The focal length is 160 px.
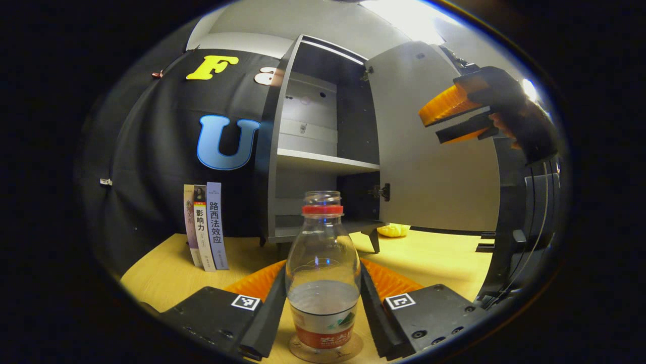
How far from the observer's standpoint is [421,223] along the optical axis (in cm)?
37.6

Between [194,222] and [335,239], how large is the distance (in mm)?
409

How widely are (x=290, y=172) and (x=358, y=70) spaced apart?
26.68 inches

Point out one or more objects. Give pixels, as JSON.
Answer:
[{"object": "grey cabinet", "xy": [307, 151]}, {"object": "round brown coaster", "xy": [303, 352]}, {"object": "clear plastic bottle", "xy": [323, 243]}]

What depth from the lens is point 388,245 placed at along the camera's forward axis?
595 millimetres

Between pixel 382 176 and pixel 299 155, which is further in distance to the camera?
pixel 382 176

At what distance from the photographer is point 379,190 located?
0.517m

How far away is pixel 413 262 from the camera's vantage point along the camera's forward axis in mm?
401

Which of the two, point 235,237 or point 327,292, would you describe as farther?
point 235,237

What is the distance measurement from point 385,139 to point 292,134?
1.271 feet

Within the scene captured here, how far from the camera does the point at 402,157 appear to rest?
1.466 feet

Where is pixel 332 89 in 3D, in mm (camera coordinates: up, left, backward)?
(620, -68, -787)

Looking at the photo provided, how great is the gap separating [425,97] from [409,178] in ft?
0.979

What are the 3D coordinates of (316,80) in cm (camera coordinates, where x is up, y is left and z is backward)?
(66.0, 2.5, -73.5)

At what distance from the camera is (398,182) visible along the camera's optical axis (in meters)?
0.459

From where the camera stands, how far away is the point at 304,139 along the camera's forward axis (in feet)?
2.274

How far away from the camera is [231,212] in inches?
26.88

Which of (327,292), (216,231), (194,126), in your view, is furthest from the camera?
(194,126)
